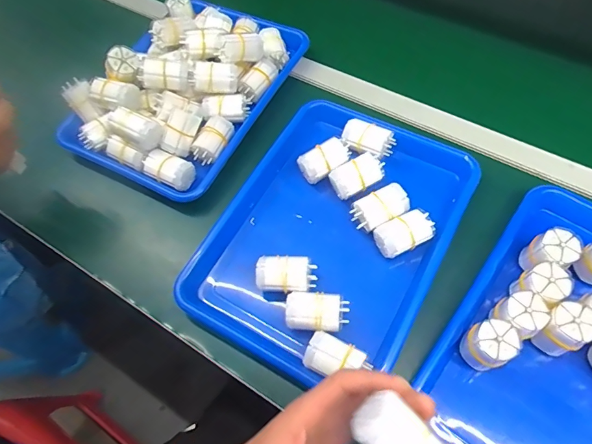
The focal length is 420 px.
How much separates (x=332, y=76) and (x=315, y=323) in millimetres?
378

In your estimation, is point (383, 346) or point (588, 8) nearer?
point (383, 346)

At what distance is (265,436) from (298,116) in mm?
398

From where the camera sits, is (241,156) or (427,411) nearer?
(427,411)

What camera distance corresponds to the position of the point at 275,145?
0.556 m

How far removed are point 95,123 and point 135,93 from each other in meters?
0.071

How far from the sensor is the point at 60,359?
46.13 inches

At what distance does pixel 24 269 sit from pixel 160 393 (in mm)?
489

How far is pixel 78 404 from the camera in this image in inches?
43.46

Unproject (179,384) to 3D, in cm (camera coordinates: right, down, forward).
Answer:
(-31.5, 43.9, 114.4)

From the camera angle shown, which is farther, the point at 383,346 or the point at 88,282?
the point at 88,282

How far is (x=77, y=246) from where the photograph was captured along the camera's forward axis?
0.593m

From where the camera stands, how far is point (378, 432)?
0.266m

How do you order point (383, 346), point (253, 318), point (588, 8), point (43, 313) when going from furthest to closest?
point (588, 8) > point (43, 313) > point (253, 318) > point (383, 346)

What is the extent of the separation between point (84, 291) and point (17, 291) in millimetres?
186

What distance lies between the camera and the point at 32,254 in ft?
2.855

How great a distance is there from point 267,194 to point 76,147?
27.5 centimetres

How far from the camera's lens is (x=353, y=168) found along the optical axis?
516 millimetres

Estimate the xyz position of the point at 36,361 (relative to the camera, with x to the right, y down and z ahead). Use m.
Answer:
(-0.693, 0.374, 1.131)

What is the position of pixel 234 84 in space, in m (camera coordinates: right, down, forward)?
(-0.084, -0.187, 0.575)

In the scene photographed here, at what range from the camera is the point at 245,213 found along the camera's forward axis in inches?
20.70

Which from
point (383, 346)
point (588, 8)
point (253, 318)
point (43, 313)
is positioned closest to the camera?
point (383, 346)

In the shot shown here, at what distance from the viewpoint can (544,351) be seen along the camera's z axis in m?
0.426
